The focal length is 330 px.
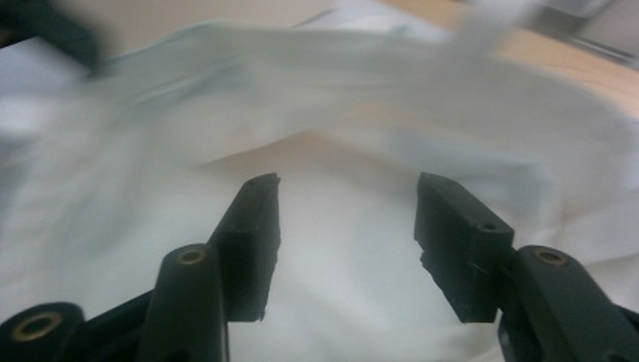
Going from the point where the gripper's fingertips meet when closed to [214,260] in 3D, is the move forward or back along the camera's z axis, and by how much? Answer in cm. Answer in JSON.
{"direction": "back", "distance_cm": 4.9}

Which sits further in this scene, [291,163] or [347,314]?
[291,163]

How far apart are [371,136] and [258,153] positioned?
98mm

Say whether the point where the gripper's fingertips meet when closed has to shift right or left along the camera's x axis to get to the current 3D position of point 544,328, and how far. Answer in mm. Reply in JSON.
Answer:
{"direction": "right", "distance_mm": 27}

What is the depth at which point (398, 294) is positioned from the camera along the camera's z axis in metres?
0.216

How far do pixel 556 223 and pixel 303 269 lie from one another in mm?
188

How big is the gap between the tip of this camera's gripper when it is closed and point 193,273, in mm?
62

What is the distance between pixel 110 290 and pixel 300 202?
14.7 cm

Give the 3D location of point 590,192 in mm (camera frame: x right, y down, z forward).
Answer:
(206, 9, 247)

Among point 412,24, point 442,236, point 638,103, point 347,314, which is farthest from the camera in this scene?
point 412,24

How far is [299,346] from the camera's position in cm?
20.0

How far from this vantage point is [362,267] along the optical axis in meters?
0.227

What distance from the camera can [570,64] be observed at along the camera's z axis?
0.361 metres

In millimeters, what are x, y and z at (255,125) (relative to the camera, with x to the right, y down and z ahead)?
(-56, -49, 292)

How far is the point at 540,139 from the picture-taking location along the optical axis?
10.52 inches

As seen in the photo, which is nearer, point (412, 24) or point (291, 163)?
point (291, 163)

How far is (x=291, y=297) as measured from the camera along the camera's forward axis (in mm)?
218

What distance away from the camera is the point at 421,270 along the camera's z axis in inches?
8.82

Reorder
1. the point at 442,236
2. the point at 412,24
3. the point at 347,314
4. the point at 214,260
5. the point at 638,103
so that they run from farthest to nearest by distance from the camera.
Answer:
the point at 412,24, the point at 638,103, the point at 347,314, the point at 442,236, the point at 214,260

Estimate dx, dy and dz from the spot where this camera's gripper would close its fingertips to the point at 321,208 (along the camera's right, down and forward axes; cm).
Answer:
(-0.7, 1.5, 14.1)

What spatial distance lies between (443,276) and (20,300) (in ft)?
0.972

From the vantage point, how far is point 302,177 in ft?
0.882

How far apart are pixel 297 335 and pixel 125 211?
0.169m

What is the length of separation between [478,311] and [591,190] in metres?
0.246

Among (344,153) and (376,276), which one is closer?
(376,276)

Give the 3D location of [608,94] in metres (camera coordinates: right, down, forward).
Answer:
(0.292, -0.087, 0.329)

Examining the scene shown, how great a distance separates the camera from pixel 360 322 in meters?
0.207
